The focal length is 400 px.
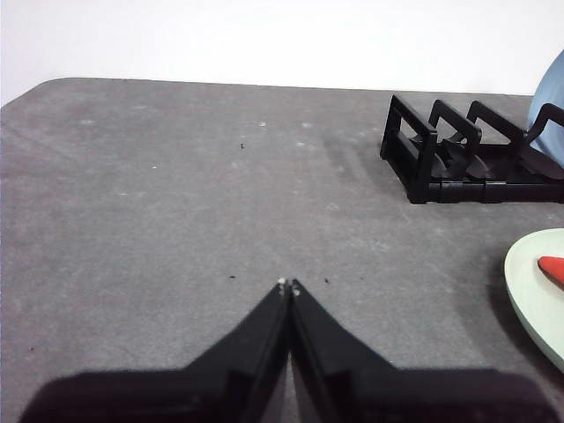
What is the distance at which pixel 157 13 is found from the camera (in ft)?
2.23

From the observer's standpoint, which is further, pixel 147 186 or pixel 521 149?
pixel 521 149

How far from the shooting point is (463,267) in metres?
0.34

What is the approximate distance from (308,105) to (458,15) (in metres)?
0.33

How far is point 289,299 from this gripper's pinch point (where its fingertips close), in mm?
20

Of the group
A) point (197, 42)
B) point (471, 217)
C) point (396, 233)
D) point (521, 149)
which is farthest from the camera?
point (197, 42)

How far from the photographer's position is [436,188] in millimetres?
417

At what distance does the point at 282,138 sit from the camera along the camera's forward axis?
1.776 feet

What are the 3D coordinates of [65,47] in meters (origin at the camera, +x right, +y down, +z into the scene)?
(-0.382, -0.284, 0.690)

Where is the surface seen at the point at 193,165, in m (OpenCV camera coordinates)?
(-0.109, -0.054, 0.458)

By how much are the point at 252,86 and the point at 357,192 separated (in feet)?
1.31

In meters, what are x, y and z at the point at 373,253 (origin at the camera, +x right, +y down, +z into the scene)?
(0.073, 0.035, 0.344)

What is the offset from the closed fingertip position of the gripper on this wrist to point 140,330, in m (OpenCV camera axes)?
(-0.096, 0.050, 0.129)

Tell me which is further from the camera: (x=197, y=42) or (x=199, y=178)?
(x=197, y=42)

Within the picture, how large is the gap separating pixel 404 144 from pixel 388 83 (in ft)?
1.25

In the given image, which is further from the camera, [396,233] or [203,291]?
[396,233]

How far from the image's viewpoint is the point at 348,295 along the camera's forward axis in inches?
11.81

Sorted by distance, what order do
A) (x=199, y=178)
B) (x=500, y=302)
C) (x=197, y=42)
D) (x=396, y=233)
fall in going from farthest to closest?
(x=197, y=42), (x=199, y=178), (x=396, y=233), (x=500, y=302)

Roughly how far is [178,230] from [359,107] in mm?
428

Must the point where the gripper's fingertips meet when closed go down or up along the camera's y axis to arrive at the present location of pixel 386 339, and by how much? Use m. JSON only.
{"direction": "down", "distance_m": 0.058}

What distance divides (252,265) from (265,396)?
0.23 metres

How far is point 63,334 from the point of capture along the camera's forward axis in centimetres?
25.6

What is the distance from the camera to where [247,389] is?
0.07 m

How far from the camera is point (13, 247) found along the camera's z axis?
0.32 m

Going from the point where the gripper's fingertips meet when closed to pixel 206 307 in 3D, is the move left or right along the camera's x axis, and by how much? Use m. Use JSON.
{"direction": "left", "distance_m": 0.057}

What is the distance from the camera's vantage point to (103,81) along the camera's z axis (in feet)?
2.32

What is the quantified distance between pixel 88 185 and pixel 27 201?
5.4 cm
